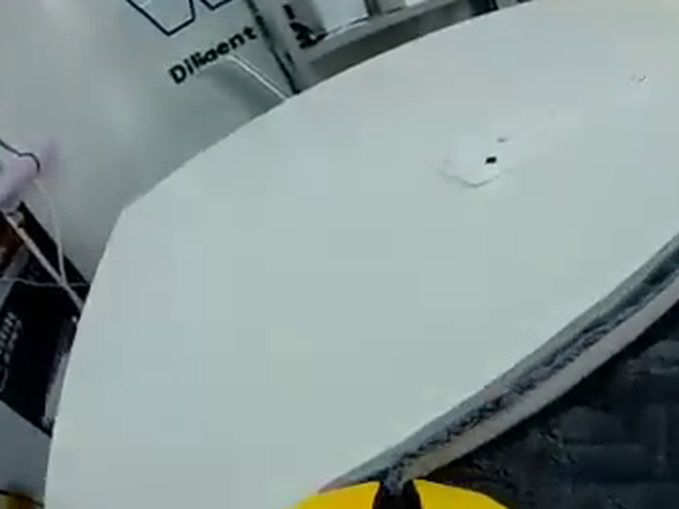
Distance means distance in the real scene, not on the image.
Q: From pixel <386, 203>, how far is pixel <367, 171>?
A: Roughly 7.2 centimeters in a straight line.
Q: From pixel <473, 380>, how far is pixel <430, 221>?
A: Roughly 13.6 centimeters in a straight line.
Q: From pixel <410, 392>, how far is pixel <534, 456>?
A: Roughly 7.3 centimeters in a straight line.
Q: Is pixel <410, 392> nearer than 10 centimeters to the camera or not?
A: No.
